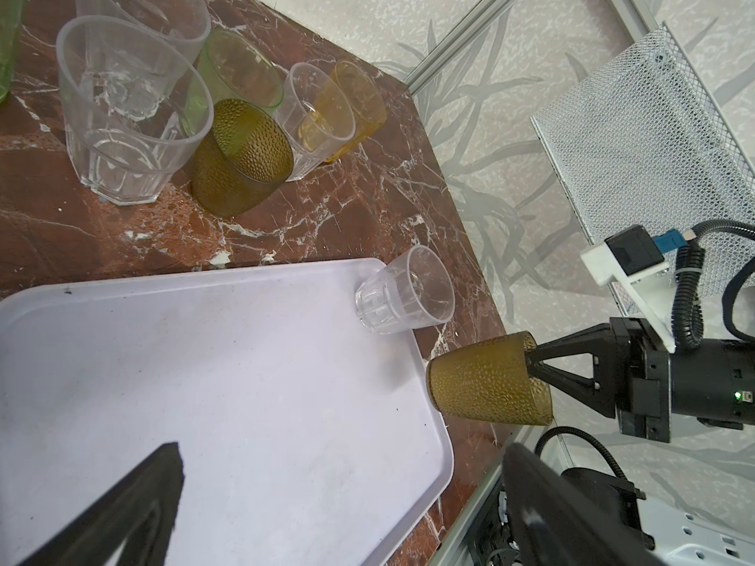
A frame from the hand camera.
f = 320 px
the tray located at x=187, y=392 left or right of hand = Left.
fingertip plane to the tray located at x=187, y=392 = 11.6 cm.
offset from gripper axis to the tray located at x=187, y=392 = Left 11.5 cm, down 8.7 cm.
